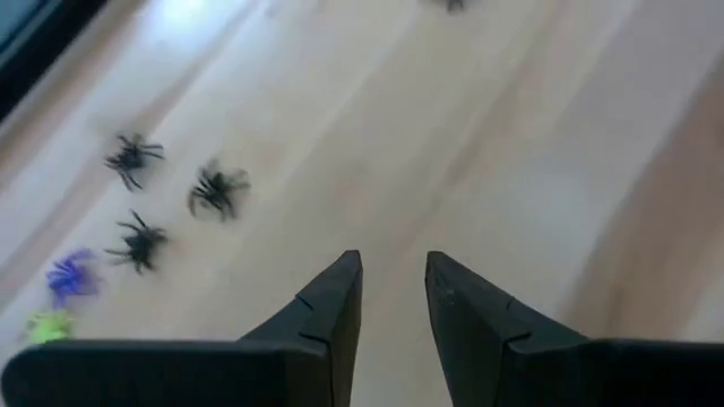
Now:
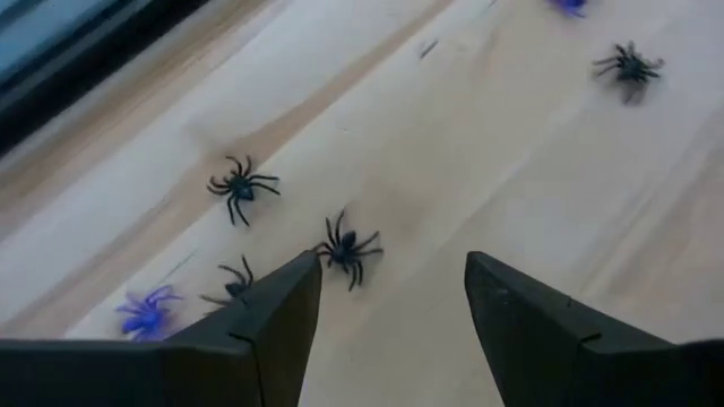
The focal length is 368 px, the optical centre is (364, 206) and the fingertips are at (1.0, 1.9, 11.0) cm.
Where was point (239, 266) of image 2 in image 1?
[132, 220]
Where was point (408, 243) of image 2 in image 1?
[268, 174]
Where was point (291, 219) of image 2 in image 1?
[175, 176]
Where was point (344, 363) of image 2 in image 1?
[223, 282]
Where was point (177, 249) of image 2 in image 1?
[87, 218]
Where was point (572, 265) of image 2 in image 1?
[409, 166]
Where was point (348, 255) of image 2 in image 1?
[219, 194]
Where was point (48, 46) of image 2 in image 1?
out of view
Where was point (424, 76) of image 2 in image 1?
[275, 32]
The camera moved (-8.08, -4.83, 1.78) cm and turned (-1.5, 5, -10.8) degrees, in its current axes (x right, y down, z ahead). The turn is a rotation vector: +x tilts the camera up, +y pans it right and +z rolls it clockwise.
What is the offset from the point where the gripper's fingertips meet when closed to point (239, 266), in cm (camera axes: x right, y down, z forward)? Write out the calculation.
In image 1: (132, 220)
Lens distortion: small
With the camera's turn undone = (132, 220) rotated by (1.5, -5, 10.8) degrees = (87, 161)
Shift in x = 87 - 239 = -152 px
Pixels from centre = 87 - 364 = -277 px
Depth = (focal length * move right - pixels from centre * move ahead) / shift = (368 * (-8.08) - (-277) * 1.78) / (-152) = (-2973.44 - (-493.06)) / (-152) = -2480.38 / (-152) = 16.3 cm
Right of the camera = (x - centre x) * depth / focal length = (239 - 364) * 16.3 / 368 = -5.5 cm
Down from the camera = (y - centre y) * depth / focal length = (266 - 206) * 16.3 / 368 = 2.7 cm
From the fingertips = (right, down, depth) - fingertips = (-5.5, 2.7, 16.3) - (1.0, 1.9, 11.0) = (-6.5, 0.8, 5.3) cm
Between the fingers? no
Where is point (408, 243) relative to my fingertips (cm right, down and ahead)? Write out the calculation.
In image 1: (268, 174)
Lens distortion: small
With the camera's turn undone = (268, 174) rotated by (1.5, -5, 10.8) degrees = (242, 142)
Shift in x = 242 - 408 = -166 px
Pixels from centre = 242 - 364 = -122 px
Depth = (focal length * move right - pixels from centre * move ahead) / shift = (368 * (-8.08) - (-122) * 1.78) / (-166) = (-2973.44 - (-217.16)) / (-166) = -2756.28 / (-166) = 16.6 cm
Right of the camera = (x - centre x) * depth / focal length = (408 - 364) * 16.6 / 368 = 2.0 cm
Down from the camera = (y - centre y) * depth / focal length = (243 - 206) * 16.6 / 368 = 1.7 cm
From the fingertips = (right, down, depth) - fingertips = (2.0, 1.7, 16.6) - (1.0, 1.9, 11.0) = (1.0, -0.2, 5.6) cm
Between the fingers? no
